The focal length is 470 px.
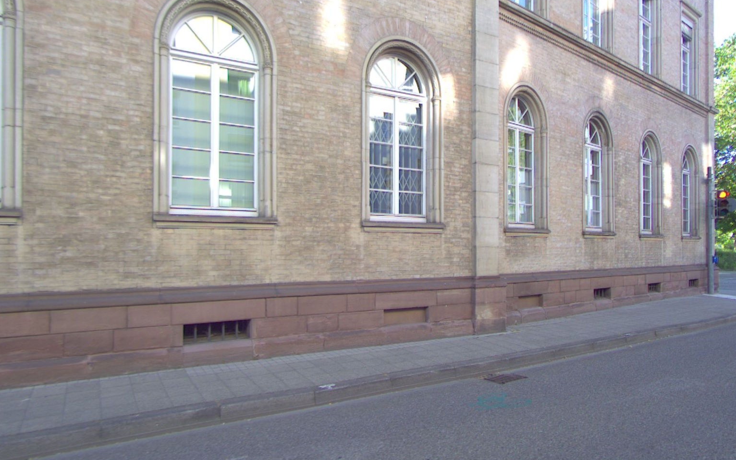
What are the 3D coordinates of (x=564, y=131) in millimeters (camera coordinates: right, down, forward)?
(4412, -2128, 10702)

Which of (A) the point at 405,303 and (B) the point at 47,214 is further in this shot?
(A) the point at 405,303

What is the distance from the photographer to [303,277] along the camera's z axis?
6.66m

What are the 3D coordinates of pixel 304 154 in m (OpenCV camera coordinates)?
(-0.90, -1.02, 6.71)

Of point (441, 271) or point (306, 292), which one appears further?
point (441, 271)

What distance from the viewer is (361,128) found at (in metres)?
7.17

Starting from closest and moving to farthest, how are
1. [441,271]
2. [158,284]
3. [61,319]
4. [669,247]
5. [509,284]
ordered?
[61,319], [158,284], [441,271], [509,284], [669,247]

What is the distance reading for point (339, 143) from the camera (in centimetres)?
703

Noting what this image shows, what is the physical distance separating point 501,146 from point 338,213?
393 cm

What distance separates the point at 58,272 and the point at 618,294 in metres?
11.9

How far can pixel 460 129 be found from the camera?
26.9 ft

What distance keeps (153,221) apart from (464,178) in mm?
4994

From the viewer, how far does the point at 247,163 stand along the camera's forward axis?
6.96m

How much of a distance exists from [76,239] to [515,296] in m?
7.54

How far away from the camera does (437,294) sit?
7695 mm

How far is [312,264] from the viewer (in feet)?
22.3

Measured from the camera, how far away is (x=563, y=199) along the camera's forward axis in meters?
10.6

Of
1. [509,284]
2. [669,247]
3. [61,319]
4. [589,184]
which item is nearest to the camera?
[61,319]

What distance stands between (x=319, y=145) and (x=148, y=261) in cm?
273

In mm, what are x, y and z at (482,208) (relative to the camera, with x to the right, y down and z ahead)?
(1995, -357, 8272)

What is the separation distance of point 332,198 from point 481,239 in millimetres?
2866

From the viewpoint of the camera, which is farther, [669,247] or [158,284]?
[669,247]

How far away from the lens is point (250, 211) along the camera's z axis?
6.52 m
